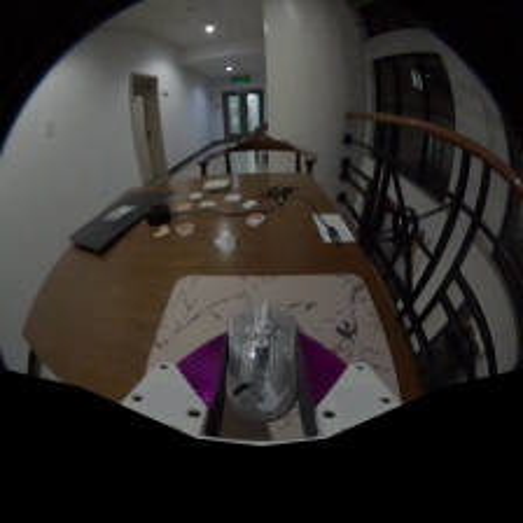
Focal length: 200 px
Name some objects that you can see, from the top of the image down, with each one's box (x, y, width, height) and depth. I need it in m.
1. wooden chair: [198, 133, 120, 44], 1.192 m
2. white box: [203, 180, 28, 11], 0.537 m
3. black laptop: [70, 191, 105, 61], 0.436 m
4. black cable: [292, 194, 49, 51], 0.352 m
5. small black box: [147, 203, 26, 23], 0.400 m
6. small white sticker: [103, 205, 35, 17], 0.467 m
7. small white sticker: [247, 212, 17, 14], 0.409 m
8. white paper sheet: [313, 215, 42, 28], 0.353 m
9. small white sticker: [154, 224, 16, 14], 0.390 m
10. small white sticker: [177, 224, 17, 12], 0.385 m
11. small white sticker: [215, 233, 21, 19], 0.349 m

